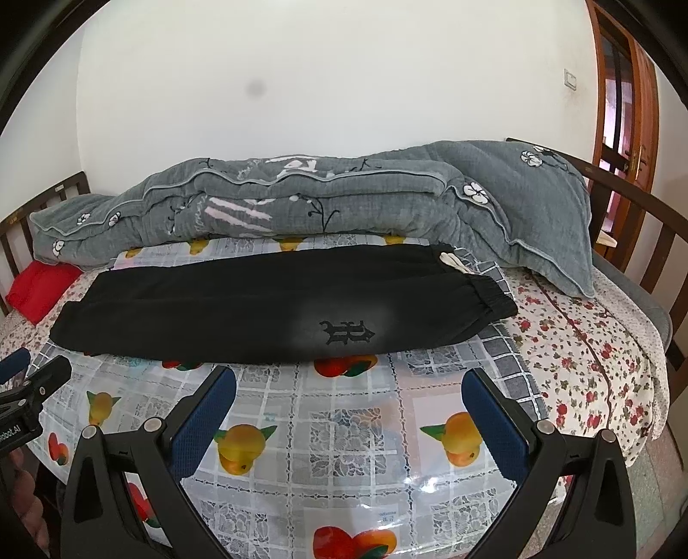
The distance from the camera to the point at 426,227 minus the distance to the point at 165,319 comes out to 209 millimeters.
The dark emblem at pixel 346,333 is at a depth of 354 millimeters.
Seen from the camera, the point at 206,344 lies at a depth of 343 millimeters.
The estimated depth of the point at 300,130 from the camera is 723 millimeters.
